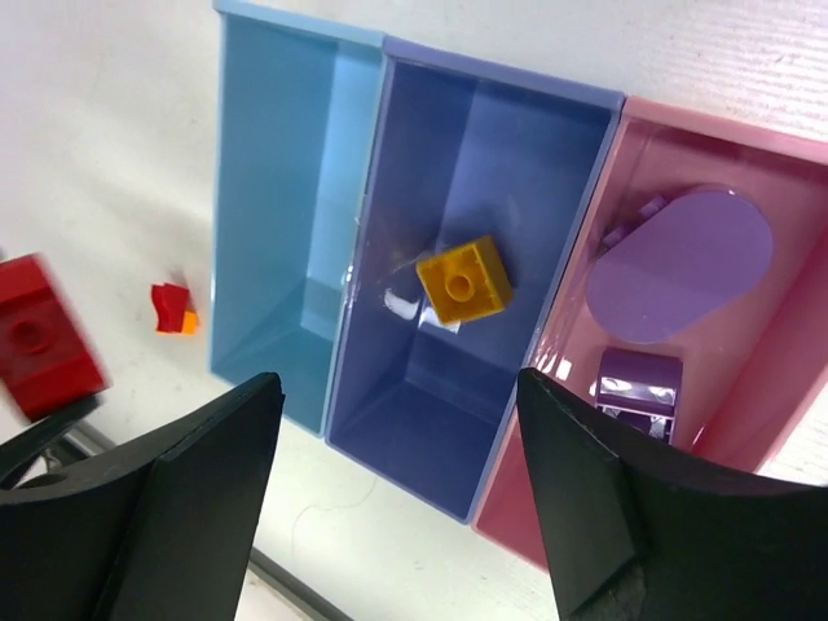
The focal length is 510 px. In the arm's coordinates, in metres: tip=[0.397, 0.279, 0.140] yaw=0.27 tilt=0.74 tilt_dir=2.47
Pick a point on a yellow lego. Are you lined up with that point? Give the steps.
Yellow lego: pixel (467, 285)
Going straight down, the gripper lands at: (497, 307)
Error right in the image ≈ -0.014 m
Error up in the image ≈ 0.008 m
Image right, in the arm's axes = (cos(yaw), sin(yaw)) = (cos(0.27), sin(0.27)) = (0.964, 0.267)
Image up, in the arm's axes = (-sin(yaw), cos(yaw)) = (-0.267, 0.964)
Move = error right * image right + error up * image up = -0.014 * (0.964, 0.267) + 0.008 * (-0.267, 0.964) = (-0.016, 0.004) m
New position = tip + move = (0.397, 0.279) + (-0.016, 0.004) = (0.381, 0.283) m
Length of the move = sqrt((-0.016)^2 + 0.004^2) = 0.016 m
Lined up (within 0.02 m)? 0.016 < 0.02, so yes
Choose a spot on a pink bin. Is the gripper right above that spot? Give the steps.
Pink bin: pixel (754, 359)
Going straight down, the gripper lands at: (497, 307)
Error right in the image ≈ 0.097 m
Error up in the image ≈ -0.011 m
Image right, in the arm's axes = (cos(yaw), sin(yaw)) = (cos(0.27), sin(0.27)) = (0.964, 0.267)
Image up, in the arm's axes = (-sin(yaw), cos(yaw)) = (-0.267, 0.964)
Move = error right * image right + error up * image up = 0.097 * (0.964, 0.267) + (-0.011) * (-0.267, 0.964) = (0.096, 0.015) m
New position = tip + move = (0.397, 0.279) + (0.096, 0.015) = (0.493, 0.294) m
Length of the move = sqrt(0.096^2 + 0.015^2) = 0.097 m
Lined up (within 0.02 m)? 0.097 >= 0.02, so no
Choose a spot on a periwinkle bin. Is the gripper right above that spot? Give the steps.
Periwinkle bin: pixel (489, 149)
Going straight down, the gripper lands at: (497, 307)
Error right in the image ≈ -0.012 m
Error up in the image ≈ 0.065 m
Image right, in the arm's axes = (cos(yaw), sin(yaw)) = (cos(0.27), sin(0.27)) = (0.964, 0.267)
Image up, in the arm's axes = (-sin(yaw), cos(yaw)) = (-0.267, 0.964)
Move = error right * image right + error up * image up = -0.012 * (0.964, 0.267) + 0.065 * (-0.267, 0.964) = (-0.029, 0.059) m
New position = tip + move = (0.397, 0.279) + (-0.029, 0.059) = (0.368, 0.338) m
Length of the move = sqrt((-0.029)^2 + 0.059^2) = 0.066 m
Lined up (within 0.02 m)? 0.066 >= 0.02, so no
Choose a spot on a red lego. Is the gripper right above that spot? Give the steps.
Red lego: pixel (49, 369)
Going straight down, the gripper lands at: (497, 307)
Error right in the image ≈ -0.139 m
Error up in the image ≈ -0.012 m
Image right, in the arm's axes = (cos(yaw), sin(yaw)) = (cos(0.27), sin(0.27)) = (0.964, 0.267)
Image up, in the arm's axes = (-sin(yaw), cos(yaw)) = (-0.267, 0.964)
Move = error right * image right + error up * image up = -0.139 * (0.964, 0.267) + (-0.012) * (-0.267, 0.964) = (-0.131, -0.049) m
New position = tip + move = (0.397, 0.279) + (-0.131, -0.049) = (0.266, 0.230) m
Length of the move = sqrt((-0.131)^2 + (-0.049)^2) = 0.140 m
Lined up (within 0.02 m)? 0.140 >= 0.02, so no
